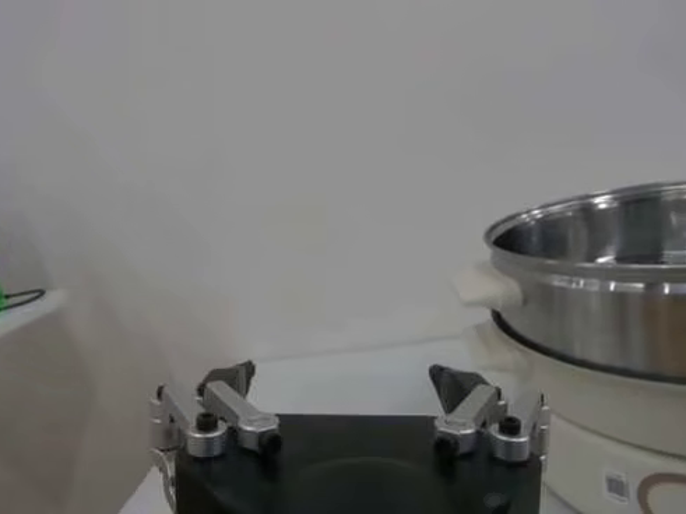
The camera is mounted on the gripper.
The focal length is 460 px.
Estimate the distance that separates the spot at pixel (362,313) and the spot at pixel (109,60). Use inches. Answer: around 21.9 inches
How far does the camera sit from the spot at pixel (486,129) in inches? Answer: around 25.4 inches
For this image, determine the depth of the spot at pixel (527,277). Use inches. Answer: around 13.1 inches
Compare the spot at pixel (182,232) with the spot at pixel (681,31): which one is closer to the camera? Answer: the spot at pixel (681,31)
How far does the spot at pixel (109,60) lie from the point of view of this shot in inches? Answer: around 27.2 inches
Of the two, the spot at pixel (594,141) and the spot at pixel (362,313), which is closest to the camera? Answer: the spot at pixel (594,141)
